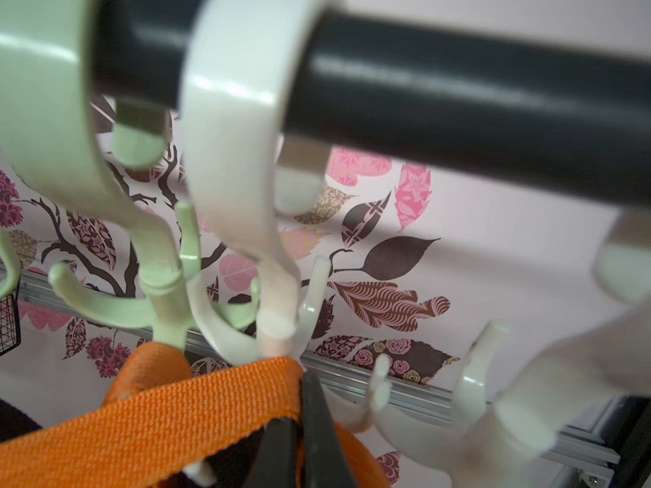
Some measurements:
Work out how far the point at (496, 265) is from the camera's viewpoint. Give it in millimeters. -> The camera is 358 millimeters from the point at (496, 265).
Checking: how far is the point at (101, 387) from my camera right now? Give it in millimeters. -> Estimated at 458 millimeters.
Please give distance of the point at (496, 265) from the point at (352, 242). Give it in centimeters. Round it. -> I'd say 18 centimeters.
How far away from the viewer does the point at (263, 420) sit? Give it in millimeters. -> Roughly 79 millimeters from the viewpoint.
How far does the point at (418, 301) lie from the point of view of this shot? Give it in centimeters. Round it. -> I'd estimate 38 centimeters.
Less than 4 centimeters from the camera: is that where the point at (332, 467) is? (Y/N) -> N
